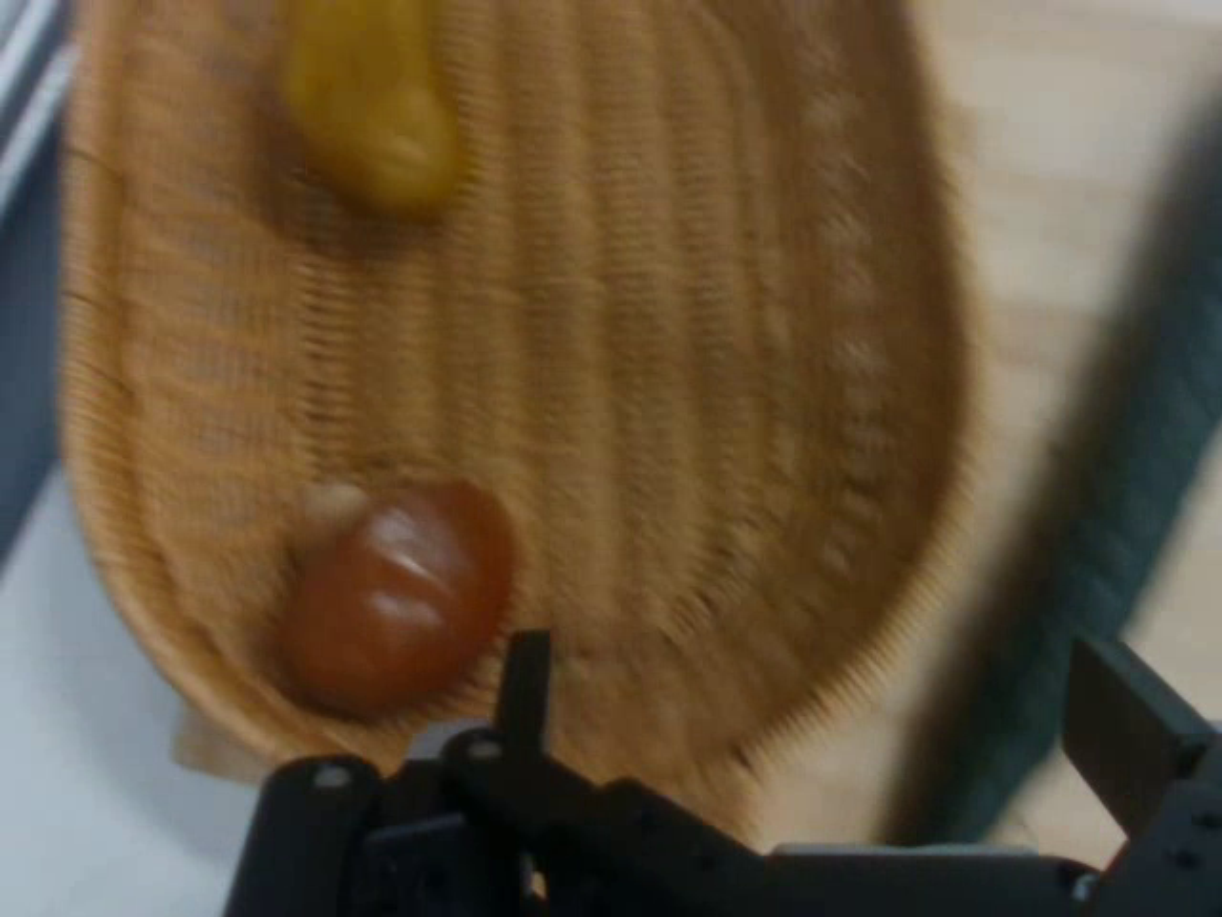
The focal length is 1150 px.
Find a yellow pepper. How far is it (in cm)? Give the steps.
Position in the image: (375, 98)
Endpoints: (289, 106), (453, 106)
Span in pixels = 453 - 289 = 164 px
True span ~ 5.3 cm
Distance = focal length * true span / span in pixels = 1150 * 5.3 / 164 = 37.2 cm
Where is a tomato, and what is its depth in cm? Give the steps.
Position in the image: (398, 598)
Endpoints: (286, 691), (509, 530)
Span in pixels = sqrt((509 - 286)**2 + (691 - 530)**2) = 275 px
True span ~ 8.3 cm
Distance = focal length * true span / span in pixels = 1150 * 8.3 / 275 = 34.7 cm
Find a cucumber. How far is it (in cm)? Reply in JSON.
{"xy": [1127, 518], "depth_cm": 36.6}
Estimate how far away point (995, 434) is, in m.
0.388
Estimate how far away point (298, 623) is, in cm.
34.4
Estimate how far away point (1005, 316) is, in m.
0.400
